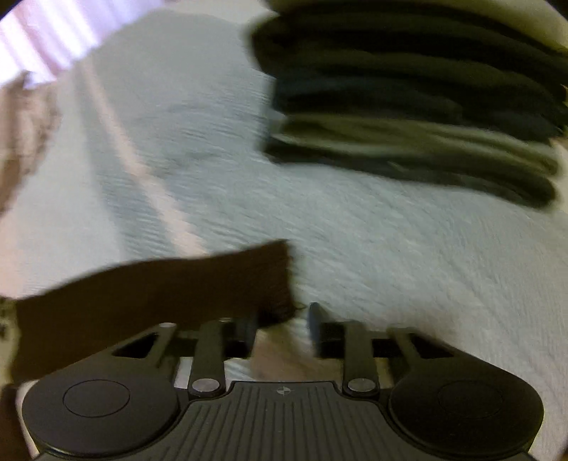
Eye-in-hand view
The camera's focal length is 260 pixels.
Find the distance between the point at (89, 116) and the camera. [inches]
Looks like 11.6 in.
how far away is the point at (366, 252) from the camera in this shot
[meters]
About 0.167 m from the camera.
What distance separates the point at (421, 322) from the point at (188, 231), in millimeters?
About 177 mm, straight-line.
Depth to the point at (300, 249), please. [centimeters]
Its depth is about 17.3 cm.
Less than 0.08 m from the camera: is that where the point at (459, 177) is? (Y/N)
N.
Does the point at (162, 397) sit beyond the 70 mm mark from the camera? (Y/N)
N.
